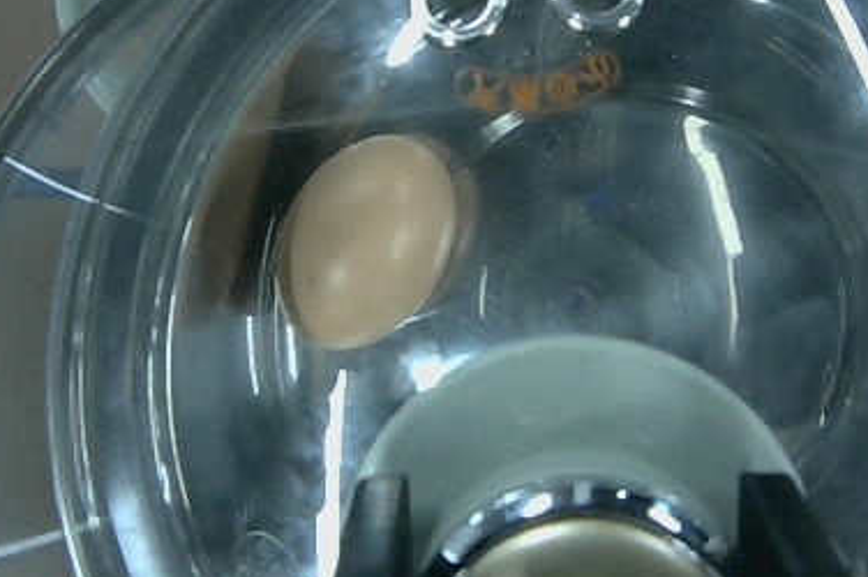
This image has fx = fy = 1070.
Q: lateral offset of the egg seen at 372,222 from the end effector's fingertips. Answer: Left 0.041 m
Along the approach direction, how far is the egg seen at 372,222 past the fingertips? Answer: 0.103 m
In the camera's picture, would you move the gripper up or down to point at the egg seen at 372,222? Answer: Up
